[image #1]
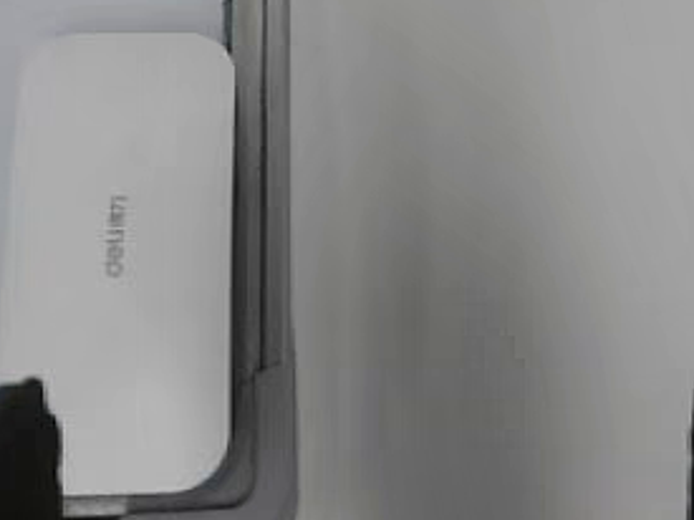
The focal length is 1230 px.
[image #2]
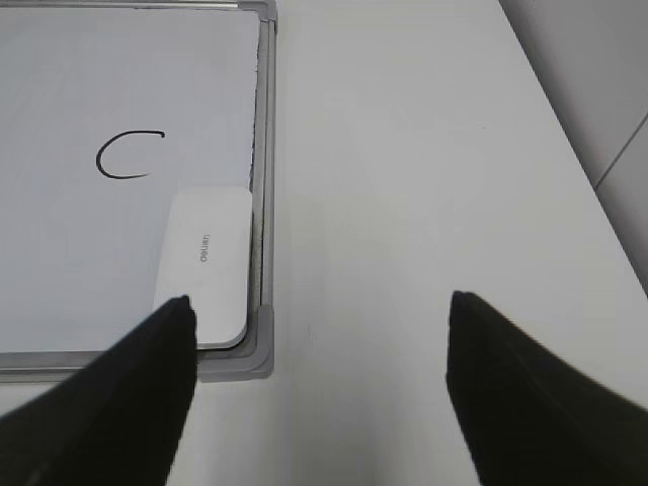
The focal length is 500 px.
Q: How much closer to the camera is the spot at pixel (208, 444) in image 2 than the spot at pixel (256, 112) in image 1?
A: 69mm.
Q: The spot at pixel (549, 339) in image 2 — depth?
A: 362mm.
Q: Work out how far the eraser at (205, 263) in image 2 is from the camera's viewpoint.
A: 357mm.
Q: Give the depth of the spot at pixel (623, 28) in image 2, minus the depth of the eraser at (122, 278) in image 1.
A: 93mm.
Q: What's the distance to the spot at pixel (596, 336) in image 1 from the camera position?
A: 372mm.
